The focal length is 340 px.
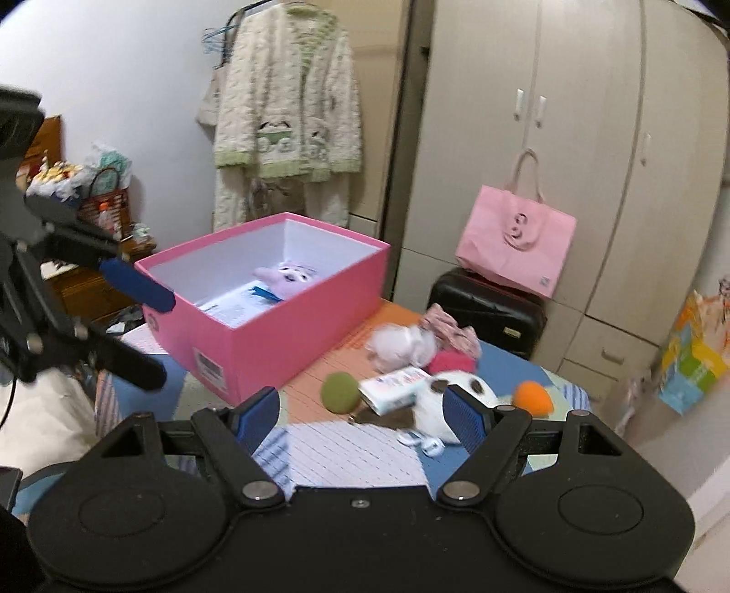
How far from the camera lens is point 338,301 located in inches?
16.07

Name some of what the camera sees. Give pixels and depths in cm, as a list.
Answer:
- soft toys (410, 360): 39.5 cm

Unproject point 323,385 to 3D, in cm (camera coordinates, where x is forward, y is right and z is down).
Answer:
(35.5, -3.8, 7.4)

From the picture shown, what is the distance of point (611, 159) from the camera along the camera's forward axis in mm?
735

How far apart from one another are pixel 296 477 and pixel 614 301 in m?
1.11

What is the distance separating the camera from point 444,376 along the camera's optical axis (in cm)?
33.1

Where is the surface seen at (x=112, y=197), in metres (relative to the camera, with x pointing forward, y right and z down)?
(1.042, -0.993, -0.472)

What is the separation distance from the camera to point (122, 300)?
3.429 ft

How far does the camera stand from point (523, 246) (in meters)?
0.89

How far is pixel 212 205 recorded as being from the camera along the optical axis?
1583 millimetres

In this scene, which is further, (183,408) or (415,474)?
(183,408)

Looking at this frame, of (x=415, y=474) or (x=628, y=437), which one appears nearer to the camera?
(x=415, y=474)

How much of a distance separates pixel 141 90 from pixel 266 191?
82.4cm

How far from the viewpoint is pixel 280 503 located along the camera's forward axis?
0.177ft

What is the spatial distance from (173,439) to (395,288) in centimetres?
127.5

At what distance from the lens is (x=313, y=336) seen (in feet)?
1.27

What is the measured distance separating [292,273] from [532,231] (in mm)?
745

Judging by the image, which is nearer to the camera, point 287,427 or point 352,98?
point 287,427
